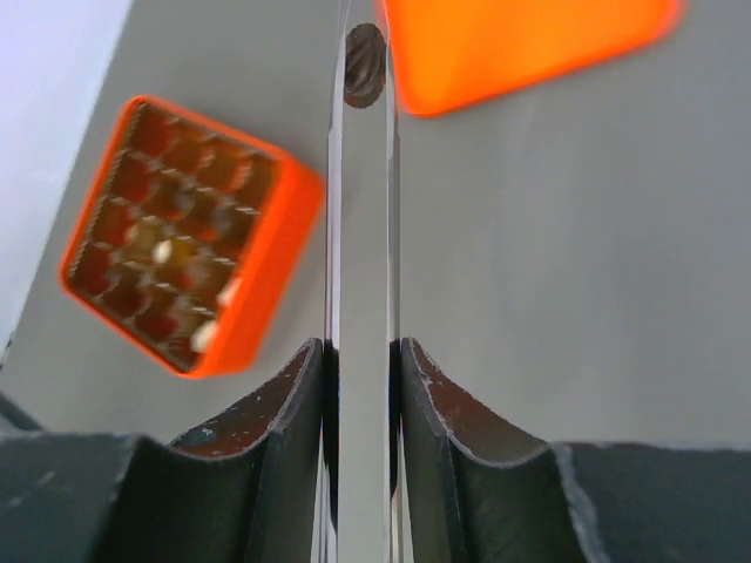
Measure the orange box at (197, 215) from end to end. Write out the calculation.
Real size ≈ 18.4 cm
Edge pixels: (141, 348), (233, 130)
Apparent size = √((233 - 141)² + (348 - 130)²) = 237 px
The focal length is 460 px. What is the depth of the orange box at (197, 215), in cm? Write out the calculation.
Depth = focal length · real size / apparent size = 460 · 18.4 / 237 = 35.7 cm
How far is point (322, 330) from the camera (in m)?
0.364
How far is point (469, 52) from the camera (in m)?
0.336
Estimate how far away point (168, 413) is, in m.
0.413
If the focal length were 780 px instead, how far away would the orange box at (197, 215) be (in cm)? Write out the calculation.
Depth = focal length · real size / apparent size = 780 · 18.4 / 237 = 60.6 cm
